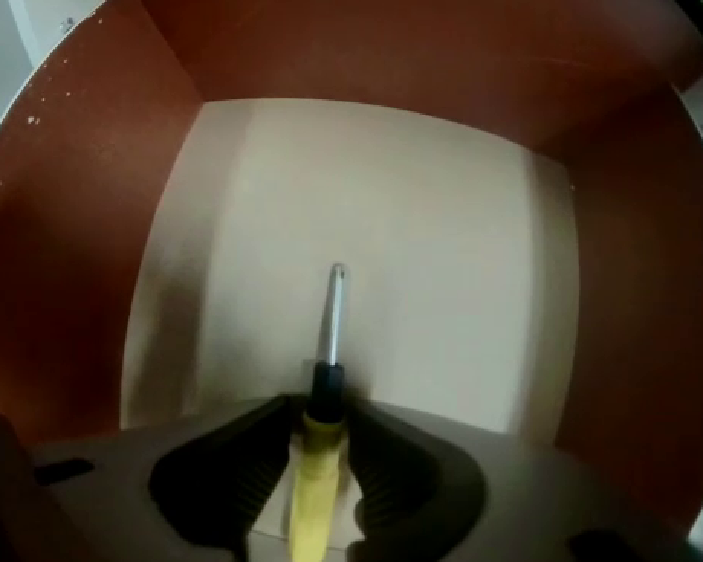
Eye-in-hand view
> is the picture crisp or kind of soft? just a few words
a bit soft and blurry
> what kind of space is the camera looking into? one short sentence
it's looking down into a box-like space with reddish-brown sides and a pale bottom.
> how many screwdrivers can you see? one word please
one
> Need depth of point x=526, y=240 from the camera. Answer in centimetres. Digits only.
12.1
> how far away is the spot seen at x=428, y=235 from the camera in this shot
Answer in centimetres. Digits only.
11.9
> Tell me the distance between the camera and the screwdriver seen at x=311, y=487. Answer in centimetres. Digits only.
8.8
